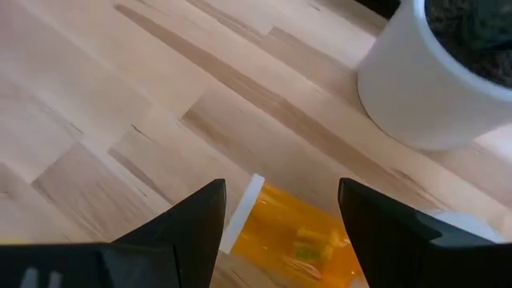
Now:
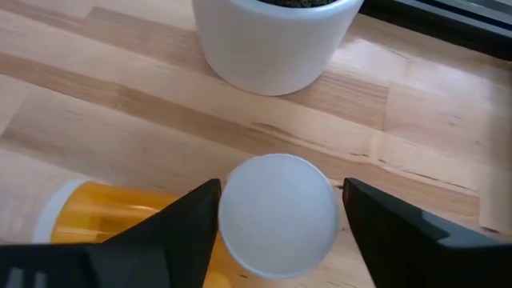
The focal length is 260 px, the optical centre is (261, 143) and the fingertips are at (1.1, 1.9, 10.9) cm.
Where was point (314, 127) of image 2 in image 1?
[446, 189]
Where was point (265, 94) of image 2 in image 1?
[407, 145]
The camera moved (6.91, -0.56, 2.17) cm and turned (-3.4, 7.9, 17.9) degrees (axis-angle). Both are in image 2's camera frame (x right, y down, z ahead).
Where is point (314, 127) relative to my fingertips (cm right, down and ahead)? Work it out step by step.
Match in image 1: (446, 189)
Lens distortion: small
Corrected for the turn = (446, 189) rotated by (3.4, -7.9, -17.9) degrees = (399, 122)
Shift in x = 399 - 314 = 85 px
Pixels from centre = 399 - 261 = 138 px
Depth = (focal length * move right - pixels from centre * move ahead) / shift = (260 * 6.91 - 138 * 2.17) / 85 = (1796.6 - 299.46) / 85 = 1497.14 / 85 = 17.6 cm
Right of the camera = (x - centre x) * depth / focal length = (314 - 261) * 17.6 / 260 = 3.6 cm
Down from the camera = (y - centre y) * depth / focal length = (127 - 143) * 17.6 / 260 = -1.1 cm
From the fingertips = (right, down, depth) - fingertips = (3.6, -1.1, 17.6) - (1.1, 1.9, 10.9) = (2.5, -3.0, 6.7) cm
Would the fingertips close on that exact spot? no
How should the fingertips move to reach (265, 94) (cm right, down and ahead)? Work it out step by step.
Match in image 1: (407, 145)
Lens distortion: small
Corrected for the turn = (407, 145) rotated by (3.4, -7.9, -17.9) degrees = (356, 93)
Shift in x = 356 - 265 = 91 px
Pixels from centre = 356 - 261 = 95 px
Depth = (focal length * move right - pixels from centre * move ahead) / shift = (260 * 6.91 - 95 * 2.17) / 91 = (1796.6 - 206.15) / 91 = 1590.45 / 91 = 17.5 cm
Right of the camera = (x - centre x) * depth / focal length = (265 - 261) * 17.5 / 260 = 0.3 cm
Down from the camera = (y - centre y) * depth / focal length = (94 - 143) * 17.5 / 260 = -3.3 cm
From the fingertips = (right, down, depth) - fingertips = (0.3, -3.3, 17.5) - (1.1, 1.9, 10.9) = (-0.8, -5.2, 6.6) cm
Would the fingertips close on that exact spot? no
